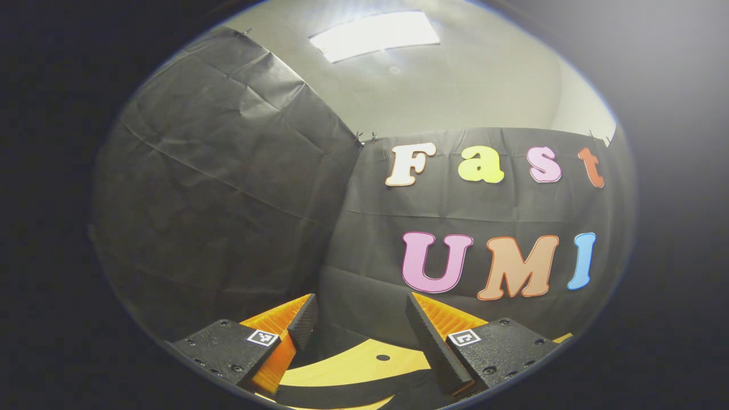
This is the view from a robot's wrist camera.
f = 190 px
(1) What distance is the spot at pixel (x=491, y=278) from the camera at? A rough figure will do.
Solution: 501 mm
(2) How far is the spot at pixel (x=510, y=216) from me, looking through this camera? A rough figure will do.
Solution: 549 mm
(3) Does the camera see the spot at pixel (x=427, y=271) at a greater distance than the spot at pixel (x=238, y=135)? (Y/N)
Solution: Y
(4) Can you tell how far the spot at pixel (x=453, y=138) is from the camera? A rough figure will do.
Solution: 866 mm
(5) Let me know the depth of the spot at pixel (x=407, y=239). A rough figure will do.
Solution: 758 mm
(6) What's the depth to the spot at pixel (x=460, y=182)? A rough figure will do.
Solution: 739 mm
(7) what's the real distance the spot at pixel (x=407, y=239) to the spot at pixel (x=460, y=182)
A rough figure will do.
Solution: 384 mm
